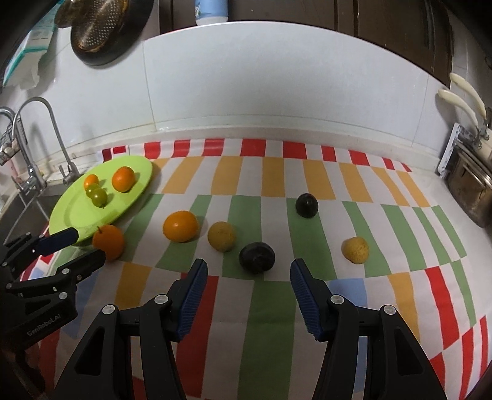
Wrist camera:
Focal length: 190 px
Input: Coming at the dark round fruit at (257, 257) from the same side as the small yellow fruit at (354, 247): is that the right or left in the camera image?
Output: right
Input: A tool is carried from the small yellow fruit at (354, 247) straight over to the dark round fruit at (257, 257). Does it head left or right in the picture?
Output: left
